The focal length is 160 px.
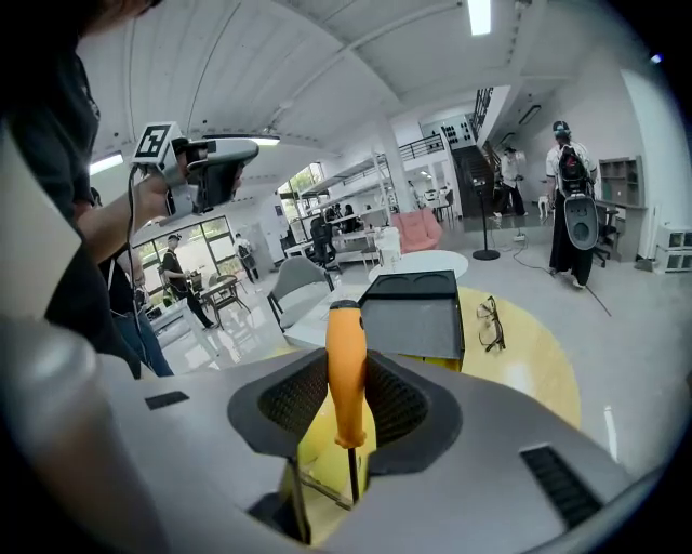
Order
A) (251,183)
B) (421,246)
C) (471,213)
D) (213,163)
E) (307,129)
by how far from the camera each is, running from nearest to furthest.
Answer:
(213,163) → (421,246) → (307,129) → (471,213) → (251,183)

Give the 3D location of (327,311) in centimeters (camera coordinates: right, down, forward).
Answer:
(-5.4, 10.2, 43.5)

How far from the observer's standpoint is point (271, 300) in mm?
1210

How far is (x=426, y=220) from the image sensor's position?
2.230 m

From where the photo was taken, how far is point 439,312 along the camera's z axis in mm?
258

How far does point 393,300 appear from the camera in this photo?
1.111ft

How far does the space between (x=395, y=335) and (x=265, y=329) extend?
8.361 feet

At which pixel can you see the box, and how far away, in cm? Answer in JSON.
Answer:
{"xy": [409, 316], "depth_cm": 27.6}

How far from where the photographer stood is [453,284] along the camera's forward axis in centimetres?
29.8

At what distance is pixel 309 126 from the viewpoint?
2435mm

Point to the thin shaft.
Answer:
(354, 476)

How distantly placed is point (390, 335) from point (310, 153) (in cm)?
451.2

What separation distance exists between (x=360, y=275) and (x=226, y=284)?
2281 mm

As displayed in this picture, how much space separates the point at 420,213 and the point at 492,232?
4.218 ft

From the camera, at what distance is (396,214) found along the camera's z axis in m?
2.453

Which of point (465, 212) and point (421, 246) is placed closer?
point (421, 246)

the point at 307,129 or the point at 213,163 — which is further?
the point at 307,129

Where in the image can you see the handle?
[344,368]

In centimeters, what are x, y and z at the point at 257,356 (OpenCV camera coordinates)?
(-110.2, 103.2, 176.7)

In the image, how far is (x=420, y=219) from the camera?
231.2 centimetres
